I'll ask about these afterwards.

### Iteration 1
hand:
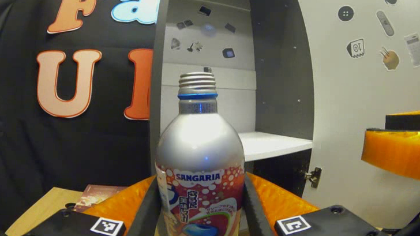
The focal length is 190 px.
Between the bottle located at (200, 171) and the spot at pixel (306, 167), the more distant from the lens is the spot at pixel (306, 167).
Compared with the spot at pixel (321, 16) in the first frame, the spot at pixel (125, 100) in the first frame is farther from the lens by thirty-three centimetres.
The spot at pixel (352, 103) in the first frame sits twenty-eight centimetres from the camera.

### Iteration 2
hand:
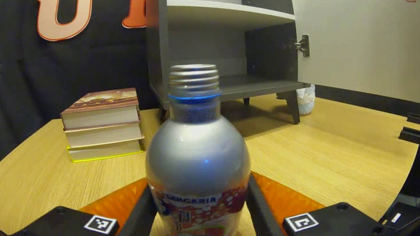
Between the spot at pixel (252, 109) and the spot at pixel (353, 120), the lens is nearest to the spot at pixel (353, 120).
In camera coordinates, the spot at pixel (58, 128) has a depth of forty-nine centimetres.
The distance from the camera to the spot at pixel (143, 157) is thirty-eight centimetres.
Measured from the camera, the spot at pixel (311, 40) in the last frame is thirty-six centimetres away.
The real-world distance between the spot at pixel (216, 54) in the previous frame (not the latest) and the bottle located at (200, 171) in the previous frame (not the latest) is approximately fifty-five centimetres.
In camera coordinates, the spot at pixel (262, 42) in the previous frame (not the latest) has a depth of fifty-eight centimetres.
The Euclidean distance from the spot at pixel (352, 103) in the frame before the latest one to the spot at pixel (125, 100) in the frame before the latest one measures seventy-one centimetres.
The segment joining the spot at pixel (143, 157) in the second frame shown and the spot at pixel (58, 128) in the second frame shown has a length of forty centimetres.
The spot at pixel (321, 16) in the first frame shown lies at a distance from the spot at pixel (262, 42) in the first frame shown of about twenty-eight centimetres.
